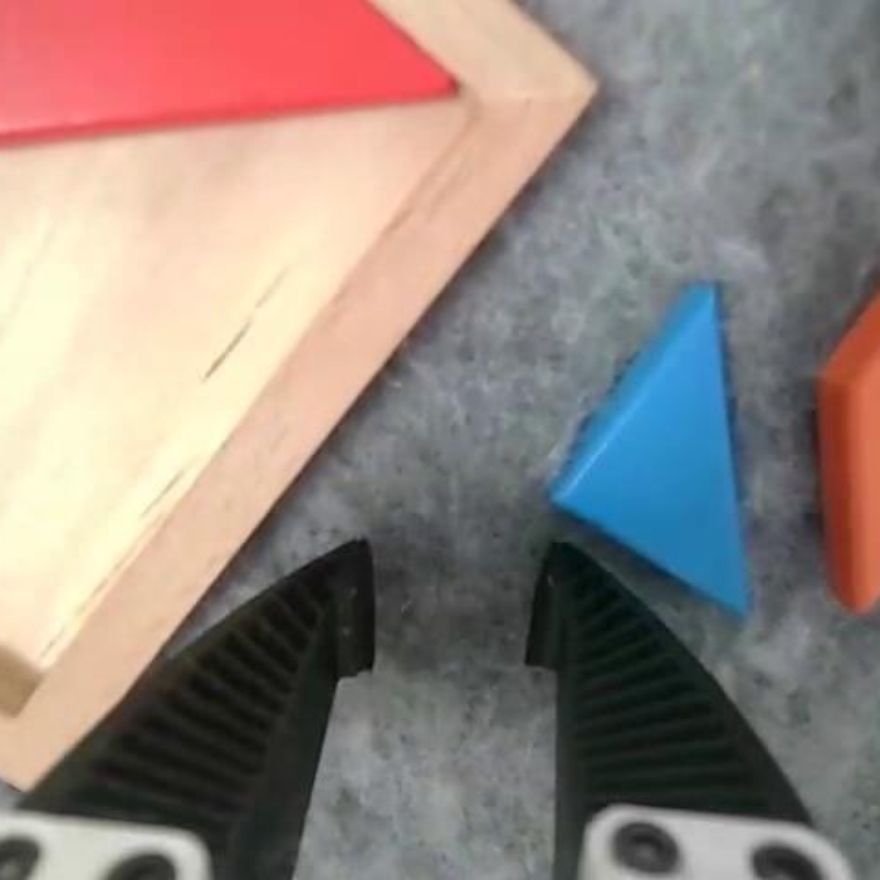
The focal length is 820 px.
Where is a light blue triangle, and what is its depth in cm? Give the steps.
Pixel: (646, 475)
Edges: (567, 464), (729, 448)
Size in the image = sqrt((729 - 567)^2 + (464 - 448)^2) = 163 px
True size: about 2.1 cm
Distance = focal length * true size / size in the image = 820 * 2.1 / 163 = 10.6 cm
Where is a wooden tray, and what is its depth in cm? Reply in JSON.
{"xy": [99, 343], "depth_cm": 10.7}
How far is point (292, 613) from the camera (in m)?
0.101
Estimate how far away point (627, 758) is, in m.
0.085
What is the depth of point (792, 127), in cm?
10.7
